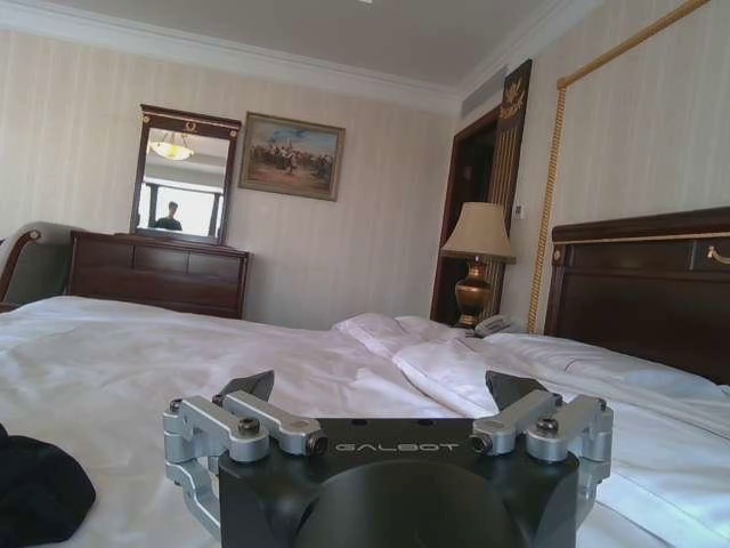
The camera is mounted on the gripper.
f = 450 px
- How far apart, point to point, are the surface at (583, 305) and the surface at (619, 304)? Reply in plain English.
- I'd say 0.7 ft.
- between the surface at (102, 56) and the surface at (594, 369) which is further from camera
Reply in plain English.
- My answer is the surface at (102, 56).
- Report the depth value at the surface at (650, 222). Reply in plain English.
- Estimated at 5.3 ft.
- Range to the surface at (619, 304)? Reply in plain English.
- 5.7 ft from the camera.
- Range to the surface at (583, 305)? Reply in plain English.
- I'd say 6.4 ft.
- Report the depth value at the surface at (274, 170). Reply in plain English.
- About 11.9 ft from the camera.
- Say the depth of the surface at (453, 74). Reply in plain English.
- The surface at (453, 74) sits about 11.8 ft away.
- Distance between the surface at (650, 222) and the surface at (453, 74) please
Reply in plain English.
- My estimate is 8.1 ft.
